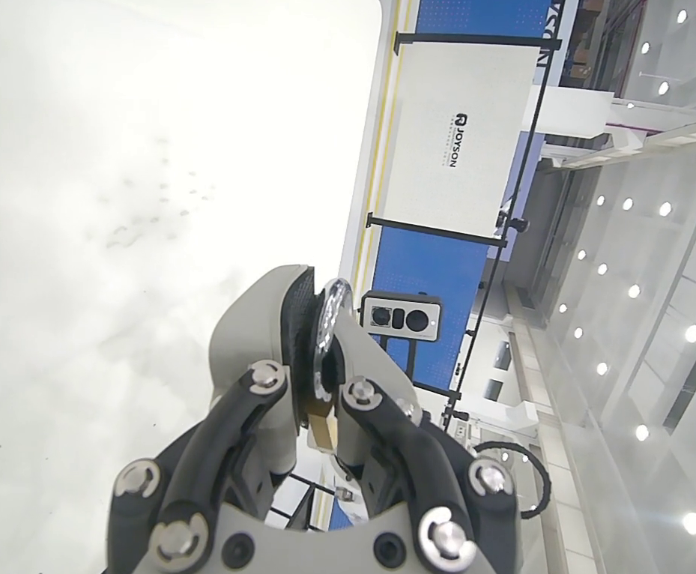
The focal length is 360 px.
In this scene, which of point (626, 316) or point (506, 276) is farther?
point (506, 276)

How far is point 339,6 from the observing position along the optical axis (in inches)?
16.67

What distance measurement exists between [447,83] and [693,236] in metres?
3.936

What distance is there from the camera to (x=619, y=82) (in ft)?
17.356

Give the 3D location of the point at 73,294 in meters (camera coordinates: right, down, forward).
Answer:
(-0.166, 0.004, 0.202)

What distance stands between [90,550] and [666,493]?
574.7cm

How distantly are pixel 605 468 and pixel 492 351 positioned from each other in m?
2.417

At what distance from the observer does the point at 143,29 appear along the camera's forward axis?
0.665 ft

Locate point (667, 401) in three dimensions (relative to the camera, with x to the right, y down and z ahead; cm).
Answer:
(386.5, 137.7, 430.0)

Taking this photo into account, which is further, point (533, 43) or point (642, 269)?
point (642, 269)

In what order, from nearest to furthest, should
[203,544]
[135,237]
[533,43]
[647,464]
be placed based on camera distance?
[203,544] < [135,237] < [533,43] < [647,464]

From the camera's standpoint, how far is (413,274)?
3.380 metres

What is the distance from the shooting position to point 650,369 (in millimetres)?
4656

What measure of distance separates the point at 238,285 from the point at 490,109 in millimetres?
3030

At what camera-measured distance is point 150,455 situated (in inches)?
12.41

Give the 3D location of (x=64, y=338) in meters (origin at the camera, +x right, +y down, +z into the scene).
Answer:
(-0.175, 0.031, 0.204)

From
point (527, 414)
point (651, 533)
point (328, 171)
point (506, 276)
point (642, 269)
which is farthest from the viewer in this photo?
point (506, 276)

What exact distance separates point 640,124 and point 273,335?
5991mm

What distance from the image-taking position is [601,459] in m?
4.845

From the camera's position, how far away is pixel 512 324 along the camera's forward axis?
6911 millimetres

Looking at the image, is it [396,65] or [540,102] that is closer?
[540,102]

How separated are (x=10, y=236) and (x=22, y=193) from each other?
2.2cm

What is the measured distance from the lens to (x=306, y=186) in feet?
1.556
